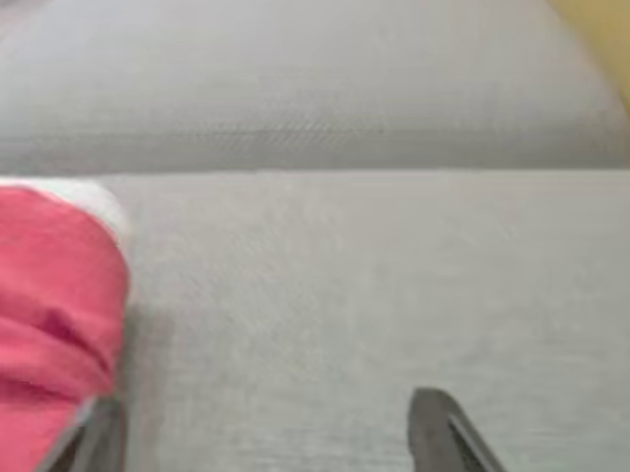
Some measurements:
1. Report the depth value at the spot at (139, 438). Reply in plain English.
The spot at (139, 438) sits 181 millimetres from the camera.
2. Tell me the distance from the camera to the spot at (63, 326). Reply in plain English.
In this image, the depth of the spot at (63, 326) is roughly 168 millimetres.
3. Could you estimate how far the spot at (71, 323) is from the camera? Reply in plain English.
The depth of the spot at (71, 323) is 169 millimetres.
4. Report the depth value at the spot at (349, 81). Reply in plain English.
The range from the camera to the spot at (349, 81) is 530 millimetres.
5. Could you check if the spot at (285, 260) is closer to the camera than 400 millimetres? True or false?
True
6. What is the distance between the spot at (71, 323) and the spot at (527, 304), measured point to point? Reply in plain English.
Going straight from the spot at (71, 323) to the spot at (527, 304) covers 151 millimetres.
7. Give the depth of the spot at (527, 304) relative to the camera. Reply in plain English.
The distance from the camera to the spot at (527, 304) comes out to 243 millimetres.
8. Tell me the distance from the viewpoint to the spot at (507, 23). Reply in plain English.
In camera coordinates, the spot at (507, 23) has a depth of 634 millimetres.
